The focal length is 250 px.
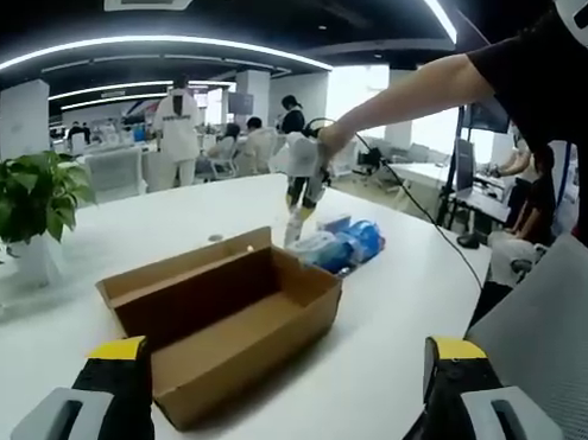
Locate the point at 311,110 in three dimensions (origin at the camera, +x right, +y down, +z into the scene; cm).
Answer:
(48.1, -285.2, 614.1)

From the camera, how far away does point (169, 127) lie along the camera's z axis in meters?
2.282

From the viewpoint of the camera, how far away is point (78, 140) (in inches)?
134.13

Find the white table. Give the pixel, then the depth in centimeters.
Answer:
(392, 351), 33.0 centimeters

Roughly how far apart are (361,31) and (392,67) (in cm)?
126.5

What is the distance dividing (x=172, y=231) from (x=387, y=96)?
62.8 centimetres

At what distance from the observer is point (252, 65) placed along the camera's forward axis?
6043mm

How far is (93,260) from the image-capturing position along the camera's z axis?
1.552ft

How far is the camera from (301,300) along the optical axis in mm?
420

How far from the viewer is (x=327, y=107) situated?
5842 millimetres

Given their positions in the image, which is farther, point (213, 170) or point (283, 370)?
point (213, 170)

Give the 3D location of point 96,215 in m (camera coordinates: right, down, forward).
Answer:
(-0.735, -0.029, 0.732)

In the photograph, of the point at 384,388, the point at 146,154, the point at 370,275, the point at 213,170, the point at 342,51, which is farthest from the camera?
the point at 342,51

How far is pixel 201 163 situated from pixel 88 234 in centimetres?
257.1

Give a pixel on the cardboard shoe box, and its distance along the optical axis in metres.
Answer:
(219, 316), 0.378 metres

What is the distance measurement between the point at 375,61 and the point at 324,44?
1.217 m

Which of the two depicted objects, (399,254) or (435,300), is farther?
(399,254)

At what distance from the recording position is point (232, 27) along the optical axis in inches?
141.81

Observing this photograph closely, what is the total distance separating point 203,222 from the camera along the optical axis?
0.737 metres

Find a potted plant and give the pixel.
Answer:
[23,201]
